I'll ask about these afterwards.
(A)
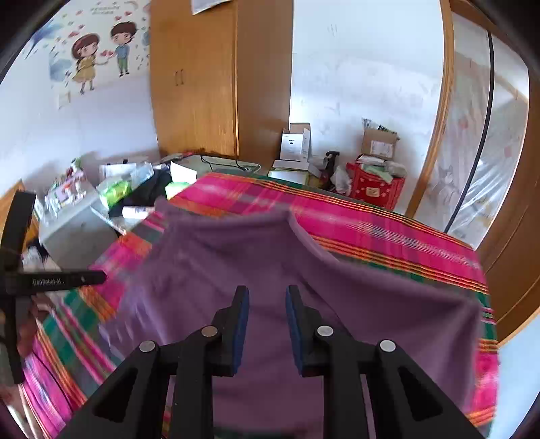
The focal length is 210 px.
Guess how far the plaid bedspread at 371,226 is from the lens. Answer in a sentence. Looking through the camera, the plaid bedspread at 371,226 is about 38.3 centimetres away.
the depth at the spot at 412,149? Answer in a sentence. Along the camera's viewing axis, the spot at 412,149 is 93.9 centimetres out.
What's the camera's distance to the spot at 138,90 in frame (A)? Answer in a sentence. The distance from the camera to the spot at 138,90 in frame (A) is 96.7 centimetres.
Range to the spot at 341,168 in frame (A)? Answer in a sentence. The spot at 341,168 in frame (A) has a depth from the camera of 124.5 centimetres.
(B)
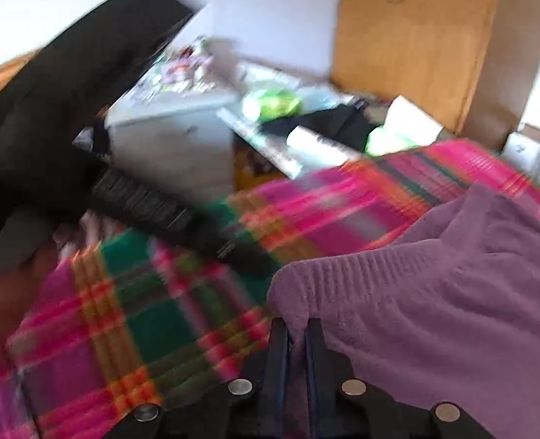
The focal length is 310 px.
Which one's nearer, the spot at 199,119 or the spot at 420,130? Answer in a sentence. Looking at the spot at 199,119 and the spot at 420,130, the camera sits closer to the spot at 420,130.
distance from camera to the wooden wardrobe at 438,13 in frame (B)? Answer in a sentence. The z-distance from the camera to the wooden wardrobe at 438,13 in frame (B) is 75.3 centimetres.
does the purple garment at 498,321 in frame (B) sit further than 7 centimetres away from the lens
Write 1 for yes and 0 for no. 1
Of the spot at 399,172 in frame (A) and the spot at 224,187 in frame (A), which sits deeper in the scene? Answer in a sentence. Between the spot at 224,187 in frame (A) and the spot at 399,172 in frame (A), the one that lies farther from the camera is the spot at 399,172 in frame (A).
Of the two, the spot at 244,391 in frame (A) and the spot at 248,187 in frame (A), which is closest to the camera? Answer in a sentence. From the camera's viewpoint, the closer of the spot at 244,391 in frame (A) and the spot at 248,187 in frame (A) is the spot at 244,391 in frame (A).
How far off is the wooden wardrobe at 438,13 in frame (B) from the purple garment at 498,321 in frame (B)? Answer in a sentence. The distance of the purple garment at 498,321 in frame (B) from the wooden wardrobe at 438,13 in frame (B) is about 107.9 centimetres.
